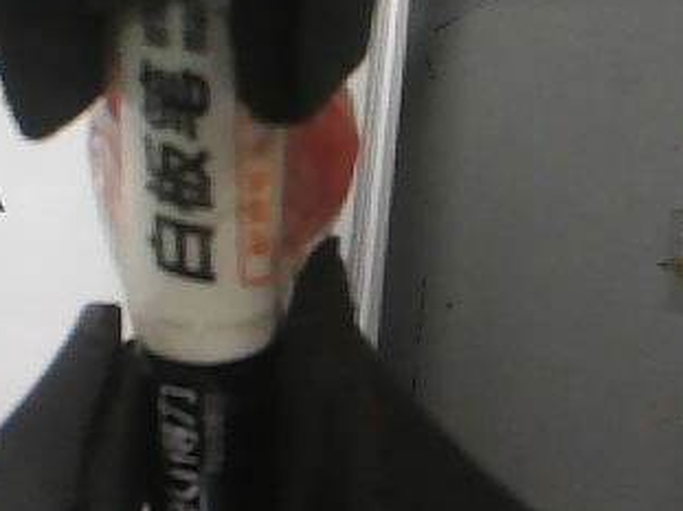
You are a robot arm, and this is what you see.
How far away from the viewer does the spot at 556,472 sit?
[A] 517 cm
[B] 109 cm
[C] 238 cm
[B] 109 cm
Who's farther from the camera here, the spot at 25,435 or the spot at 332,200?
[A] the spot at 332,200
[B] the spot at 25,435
[A] the spot at 332,200
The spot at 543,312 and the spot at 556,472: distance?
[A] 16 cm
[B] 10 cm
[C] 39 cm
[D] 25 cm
[A] 16 cm
